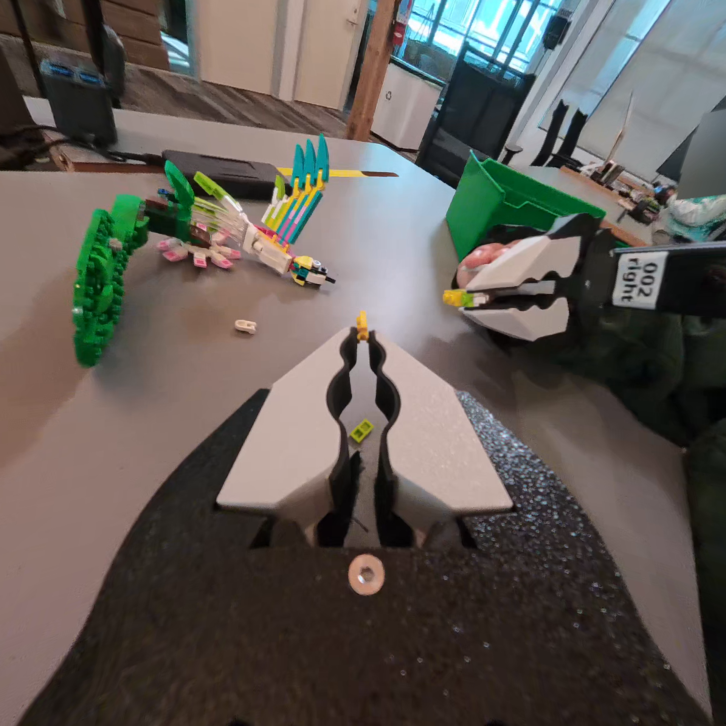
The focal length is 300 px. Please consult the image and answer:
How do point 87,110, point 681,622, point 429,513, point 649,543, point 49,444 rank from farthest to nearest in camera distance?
point 87,110, point 649,543, point 681,622, point 49,444, point 429,513

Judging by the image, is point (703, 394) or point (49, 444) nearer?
point (49, 444)

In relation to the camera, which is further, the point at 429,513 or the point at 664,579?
the point at 664,579

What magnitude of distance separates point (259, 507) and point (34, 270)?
0.25 m

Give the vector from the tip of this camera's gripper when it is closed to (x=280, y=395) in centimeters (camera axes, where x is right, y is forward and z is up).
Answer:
(-2.6, -5.9, -2.5)

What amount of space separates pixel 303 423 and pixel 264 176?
0.38 metres

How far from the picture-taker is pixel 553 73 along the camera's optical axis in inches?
178.61

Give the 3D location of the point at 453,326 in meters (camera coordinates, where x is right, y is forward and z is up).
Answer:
(0.097, 0.324, 0.039)

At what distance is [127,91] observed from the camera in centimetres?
228.9

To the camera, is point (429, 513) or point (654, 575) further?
point (654, 575)

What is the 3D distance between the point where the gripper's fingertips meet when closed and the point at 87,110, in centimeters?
38.0

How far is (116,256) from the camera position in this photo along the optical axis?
0.17m

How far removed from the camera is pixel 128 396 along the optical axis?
0.17 metres

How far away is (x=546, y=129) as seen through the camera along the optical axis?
16.306 feet

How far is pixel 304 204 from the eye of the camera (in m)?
0.25

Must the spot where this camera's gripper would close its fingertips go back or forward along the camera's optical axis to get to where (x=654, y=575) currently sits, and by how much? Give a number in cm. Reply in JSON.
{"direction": "forward", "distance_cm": 4.8}

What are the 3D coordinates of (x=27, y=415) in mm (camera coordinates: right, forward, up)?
(-158, 143, -25)

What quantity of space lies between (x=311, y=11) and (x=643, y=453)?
5.12 m

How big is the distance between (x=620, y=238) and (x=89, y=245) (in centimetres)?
183.7

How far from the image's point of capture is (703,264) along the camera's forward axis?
0.19 metres

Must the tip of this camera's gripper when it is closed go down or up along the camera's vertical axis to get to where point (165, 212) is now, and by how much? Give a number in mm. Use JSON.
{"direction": "up", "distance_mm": 93}

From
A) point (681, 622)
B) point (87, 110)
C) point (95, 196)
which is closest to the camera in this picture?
point (681, 622)

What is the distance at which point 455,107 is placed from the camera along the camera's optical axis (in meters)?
1.83

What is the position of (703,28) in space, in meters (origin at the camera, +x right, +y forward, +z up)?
(4.236, 3.793, 4.160)

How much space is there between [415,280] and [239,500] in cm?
33.8

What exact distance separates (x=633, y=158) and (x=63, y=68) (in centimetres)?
669.5

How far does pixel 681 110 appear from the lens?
163.12 inches
